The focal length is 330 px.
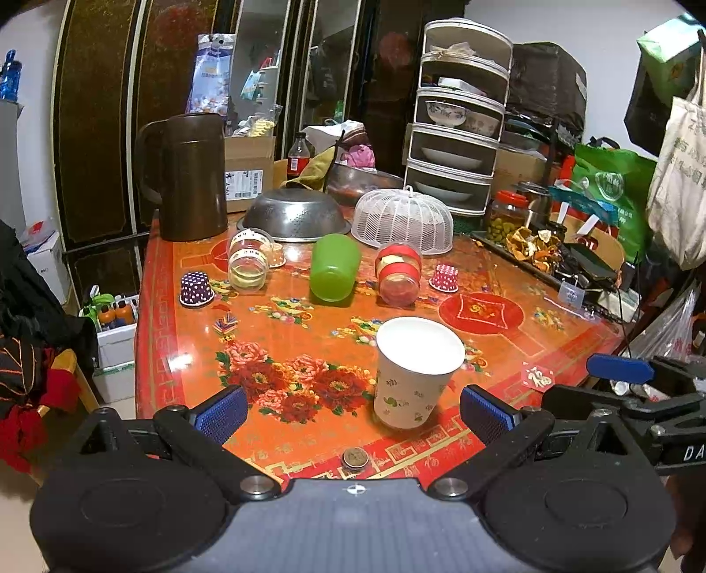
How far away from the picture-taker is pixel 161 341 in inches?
12.78

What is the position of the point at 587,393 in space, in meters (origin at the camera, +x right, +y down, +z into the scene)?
(0.111, 0.039, 0.123)

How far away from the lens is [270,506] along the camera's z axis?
0.174 feet

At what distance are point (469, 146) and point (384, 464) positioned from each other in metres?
0.726

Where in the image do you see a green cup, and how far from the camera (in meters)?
[334,273], 0.401 meters

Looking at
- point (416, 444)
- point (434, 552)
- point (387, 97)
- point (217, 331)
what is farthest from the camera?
point (387, 97)

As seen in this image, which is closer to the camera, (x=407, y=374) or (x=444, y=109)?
(x=407, y=374)

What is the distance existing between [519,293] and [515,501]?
560mm

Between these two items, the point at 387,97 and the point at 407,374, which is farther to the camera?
the point at 387,97

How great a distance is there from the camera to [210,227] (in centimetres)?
59.7

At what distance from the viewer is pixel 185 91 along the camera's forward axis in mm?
833

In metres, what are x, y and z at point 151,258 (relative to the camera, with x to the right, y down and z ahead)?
(-0.355, -0.094, 0.498)

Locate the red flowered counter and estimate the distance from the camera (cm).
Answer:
[507, 339], 40.7 cm

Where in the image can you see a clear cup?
(249,260)

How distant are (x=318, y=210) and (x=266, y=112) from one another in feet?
1.183

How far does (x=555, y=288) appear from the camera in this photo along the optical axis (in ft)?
1.884

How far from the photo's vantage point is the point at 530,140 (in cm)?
90.2

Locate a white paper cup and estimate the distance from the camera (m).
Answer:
(414, 374), 0.220 m

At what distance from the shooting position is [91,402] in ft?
2.493

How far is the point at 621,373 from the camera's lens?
17.4cm

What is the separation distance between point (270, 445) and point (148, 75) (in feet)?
3.961

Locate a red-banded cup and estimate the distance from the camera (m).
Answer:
[399,275], 0.414 m
